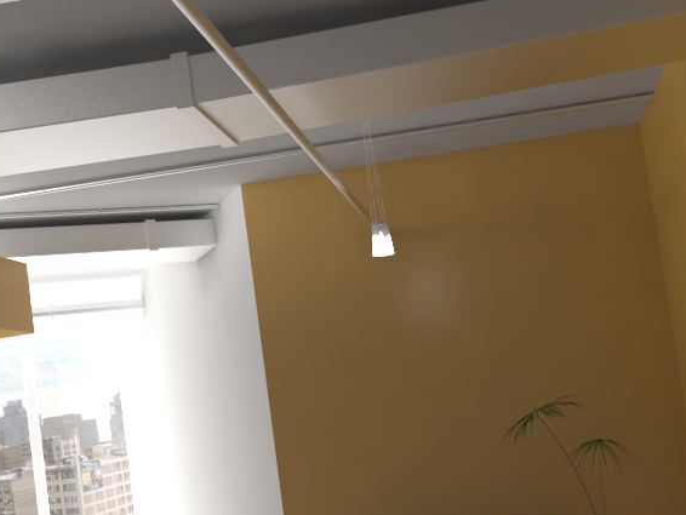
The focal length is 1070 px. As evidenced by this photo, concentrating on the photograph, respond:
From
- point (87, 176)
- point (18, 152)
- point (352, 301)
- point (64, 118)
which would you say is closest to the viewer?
point (64, 118)

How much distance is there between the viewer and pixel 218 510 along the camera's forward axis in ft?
42.4

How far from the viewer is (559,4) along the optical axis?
20.7 ft

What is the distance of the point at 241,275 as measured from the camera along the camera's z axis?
37.0 feet

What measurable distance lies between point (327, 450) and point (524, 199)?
3.15m

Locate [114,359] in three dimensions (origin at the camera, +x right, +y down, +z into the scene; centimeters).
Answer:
(-379, 171, 1832)

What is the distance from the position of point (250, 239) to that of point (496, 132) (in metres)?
2.70

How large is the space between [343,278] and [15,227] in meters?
3.61

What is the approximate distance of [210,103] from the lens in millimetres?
6636

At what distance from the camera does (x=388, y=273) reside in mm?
10708

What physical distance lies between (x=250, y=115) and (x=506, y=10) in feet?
5.77

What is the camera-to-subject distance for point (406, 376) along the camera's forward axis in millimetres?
10558

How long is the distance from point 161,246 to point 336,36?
228 inches

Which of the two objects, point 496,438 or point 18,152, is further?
point 496,438

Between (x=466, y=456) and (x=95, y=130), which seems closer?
(x=95, y=130)

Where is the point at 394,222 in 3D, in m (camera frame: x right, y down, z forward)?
(0.52, -0.35, 10.76)

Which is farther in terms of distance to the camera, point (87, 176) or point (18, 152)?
point (87, 176)

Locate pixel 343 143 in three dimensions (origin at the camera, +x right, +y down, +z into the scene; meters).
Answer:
(0.01, -1.02, 9.79)

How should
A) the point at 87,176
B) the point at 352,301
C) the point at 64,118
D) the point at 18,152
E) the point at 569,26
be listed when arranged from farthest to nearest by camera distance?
the point at 352,301 → the point at 87,176 → the point at 18,152 → the point at 64,118 → the point at 569,26

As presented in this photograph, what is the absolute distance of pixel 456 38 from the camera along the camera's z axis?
21.0ft

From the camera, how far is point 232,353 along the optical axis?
11846mm

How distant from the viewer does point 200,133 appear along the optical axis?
726 centimetres

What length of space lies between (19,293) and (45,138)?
4.13 metres
